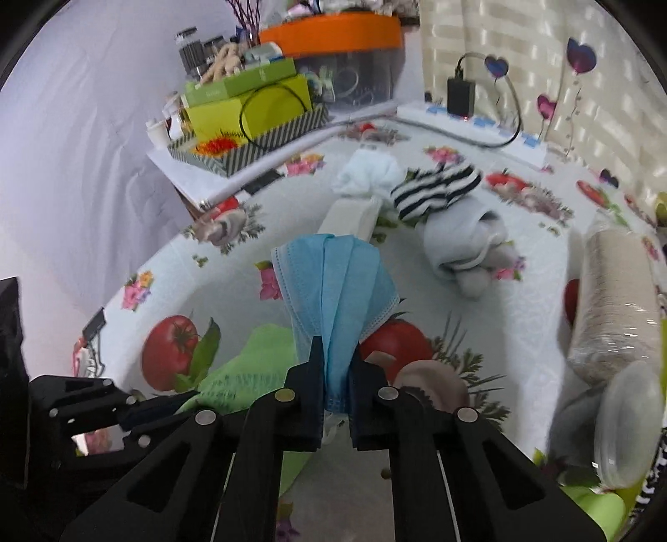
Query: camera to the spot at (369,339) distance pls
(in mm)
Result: 155
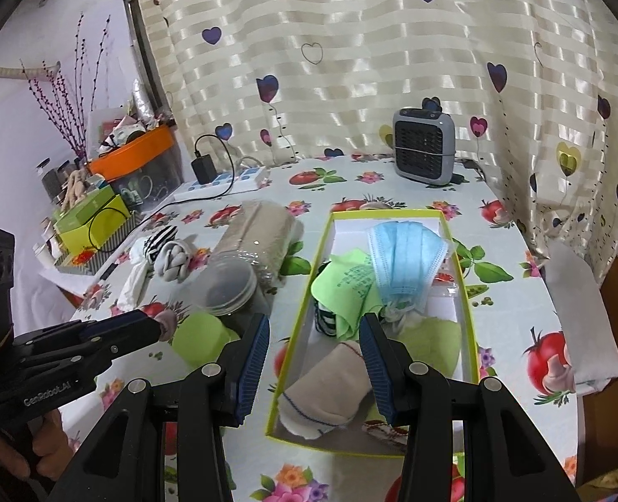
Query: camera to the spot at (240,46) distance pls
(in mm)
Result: 437
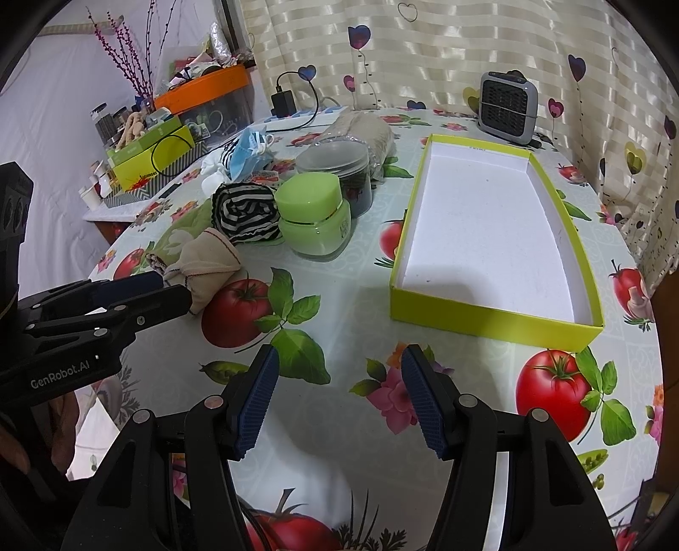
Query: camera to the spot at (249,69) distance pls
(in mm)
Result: 538
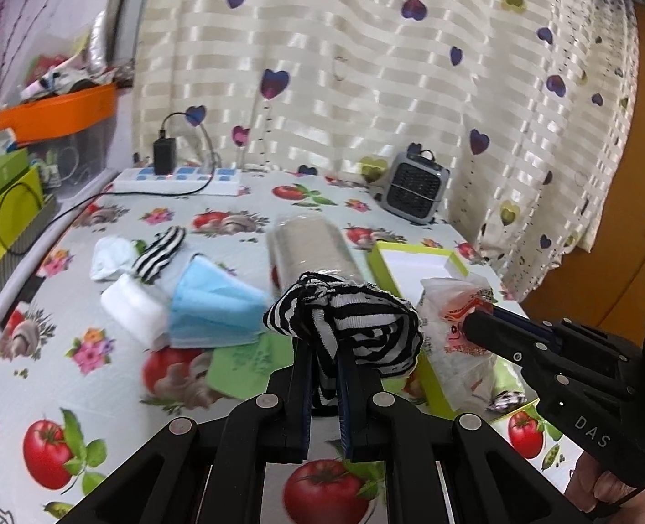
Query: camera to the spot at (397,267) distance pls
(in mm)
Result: 409
